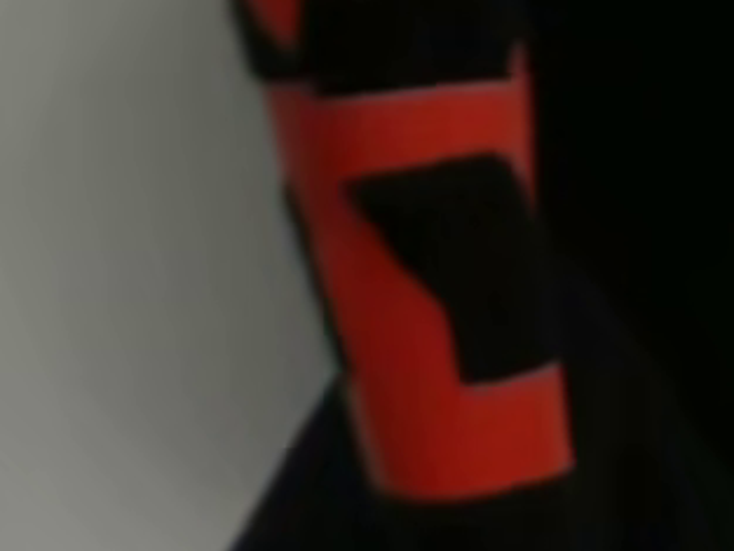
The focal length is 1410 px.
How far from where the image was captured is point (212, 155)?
255 millimetres

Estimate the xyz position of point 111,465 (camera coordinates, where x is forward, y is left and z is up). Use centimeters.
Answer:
(25.7, 4.5, -3.4)

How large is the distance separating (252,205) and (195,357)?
0.029 m

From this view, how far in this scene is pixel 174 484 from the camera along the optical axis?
259 mm

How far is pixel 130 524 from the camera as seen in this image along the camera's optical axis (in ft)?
0.850

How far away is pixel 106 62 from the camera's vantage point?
25.0 cm

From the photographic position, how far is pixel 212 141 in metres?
0.254

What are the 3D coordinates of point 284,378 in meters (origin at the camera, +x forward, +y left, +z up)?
(0.261, 0.015, -0.019)

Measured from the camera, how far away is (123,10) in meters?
0.250

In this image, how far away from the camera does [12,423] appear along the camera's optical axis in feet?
0.832

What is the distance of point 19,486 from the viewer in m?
0.255

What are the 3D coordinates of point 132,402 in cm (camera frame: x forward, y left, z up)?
(25.7, 4.2, -2.3)

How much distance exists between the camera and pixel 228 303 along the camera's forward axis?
25.8 centimetres

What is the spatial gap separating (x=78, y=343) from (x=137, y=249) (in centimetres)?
1.9
